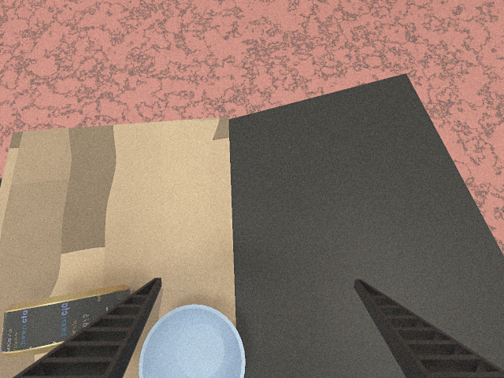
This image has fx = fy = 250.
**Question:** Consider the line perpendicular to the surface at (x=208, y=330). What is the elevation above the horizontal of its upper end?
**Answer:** Approximately 89°.

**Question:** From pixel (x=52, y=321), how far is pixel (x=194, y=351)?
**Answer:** Approximately 11.9 cm.

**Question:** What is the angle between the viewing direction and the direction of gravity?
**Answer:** Approximately 16°.

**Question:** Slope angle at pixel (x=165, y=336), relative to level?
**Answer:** Approximately 54°.

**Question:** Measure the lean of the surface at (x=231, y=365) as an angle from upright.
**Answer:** Approximately 39°.

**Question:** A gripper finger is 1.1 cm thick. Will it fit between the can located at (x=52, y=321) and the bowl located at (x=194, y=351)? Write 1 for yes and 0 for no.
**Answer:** 1

